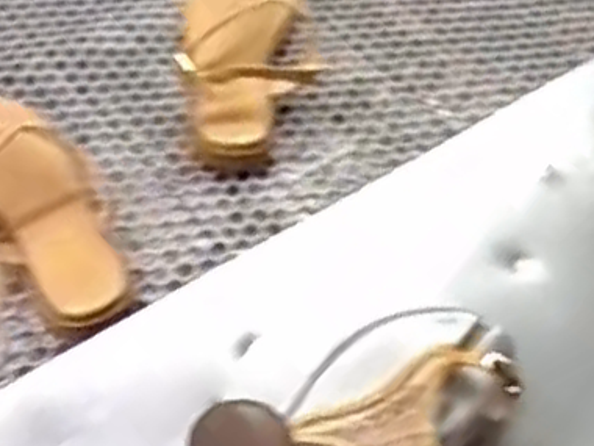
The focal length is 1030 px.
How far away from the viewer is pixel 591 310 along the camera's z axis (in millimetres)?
623

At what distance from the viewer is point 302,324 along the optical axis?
614mm

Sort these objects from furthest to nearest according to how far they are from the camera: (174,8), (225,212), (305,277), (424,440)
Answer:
(174,8), (225,212), (305,277), (424,440)

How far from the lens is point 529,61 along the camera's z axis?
812 millimetres

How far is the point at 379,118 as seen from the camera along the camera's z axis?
2.511 feet

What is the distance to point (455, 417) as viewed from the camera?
540mm

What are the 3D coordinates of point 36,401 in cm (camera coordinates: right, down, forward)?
(-14.2, 9.7, 55.8)

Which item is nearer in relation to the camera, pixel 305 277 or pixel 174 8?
pixel 305 277

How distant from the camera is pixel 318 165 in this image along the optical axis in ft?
2.391

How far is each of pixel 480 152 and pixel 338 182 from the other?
0.099 metres

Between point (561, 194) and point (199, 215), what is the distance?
0.795 feet

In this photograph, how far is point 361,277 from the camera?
2.086 ft

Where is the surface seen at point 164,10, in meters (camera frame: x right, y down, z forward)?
(-0.106, -0.169, 0.840)

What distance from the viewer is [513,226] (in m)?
0.667

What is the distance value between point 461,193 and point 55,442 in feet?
1.002

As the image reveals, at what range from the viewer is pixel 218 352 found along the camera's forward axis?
59.5cm

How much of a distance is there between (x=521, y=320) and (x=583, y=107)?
197 millimetres

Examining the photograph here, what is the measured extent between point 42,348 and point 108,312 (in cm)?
4.7

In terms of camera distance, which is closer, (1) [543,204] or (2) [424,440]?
(2) [424,440]

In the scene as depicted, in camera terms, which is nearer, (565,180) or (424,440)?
(424,440)

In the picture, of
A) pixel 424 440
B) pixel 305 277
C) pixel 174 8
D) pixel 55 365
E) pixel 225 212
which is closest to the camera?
pixel 424 440

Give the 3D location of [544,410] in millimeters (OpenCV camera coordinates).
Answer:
(139, 105, 571)

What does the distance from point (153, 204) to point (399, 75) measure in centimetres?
22.0
